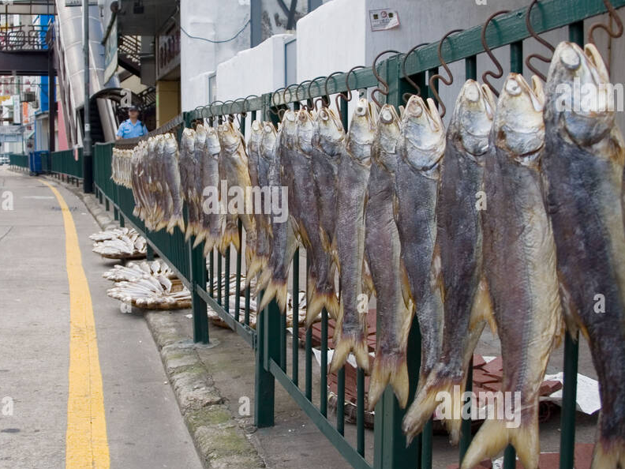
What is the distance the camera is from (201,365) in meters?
5.13

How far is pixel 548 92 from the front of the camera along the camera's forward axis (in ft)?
5.22

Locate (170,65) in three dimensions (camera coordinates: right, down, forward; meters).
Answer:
(-3.18, -3.80, 18.84)

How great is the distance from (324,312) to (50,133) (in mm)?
51950

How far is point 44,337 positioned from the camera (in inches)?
239

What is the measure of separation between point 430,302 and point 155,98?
22429mm

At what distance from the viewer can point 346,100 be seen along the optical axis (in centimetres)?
297

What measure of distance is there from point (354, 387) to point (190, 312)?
114 inches

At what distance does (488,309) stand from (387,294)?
18.1 inches

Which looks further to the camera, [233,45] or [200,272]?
[233,45]

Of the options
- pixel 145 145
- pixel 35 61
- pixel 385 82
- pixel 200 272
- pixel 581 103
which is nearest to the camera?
pixel 581 103

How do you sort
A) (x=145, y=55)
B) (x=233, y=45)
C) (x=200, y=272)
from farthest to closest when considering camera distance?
(x=145, y=55), (x=233, y=45), (x=200, y=272)

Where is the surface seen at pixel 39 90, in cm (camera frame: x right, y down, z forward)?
(-2088, -1105, 6353)

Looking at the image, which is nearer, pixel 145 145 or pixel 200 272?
pixel 200 272

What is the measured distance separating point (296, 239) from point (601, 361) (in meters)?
1.92

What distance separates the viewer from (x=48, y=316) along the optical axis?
6796mm

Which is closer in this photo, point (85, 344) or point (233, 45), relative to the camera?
point (85, 344)

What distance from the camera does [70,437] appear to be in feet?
13.4

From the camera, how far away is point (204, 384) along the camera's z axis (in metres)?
4.69

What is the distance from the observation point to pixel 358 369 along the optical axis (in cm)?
284

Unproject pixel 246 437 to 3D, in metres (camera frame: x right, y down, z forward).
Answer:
(-0.31, 0.94, 3.90)

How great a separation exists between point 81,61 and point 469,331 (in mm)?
37481

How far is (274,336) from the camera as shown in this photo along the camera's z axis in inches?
154
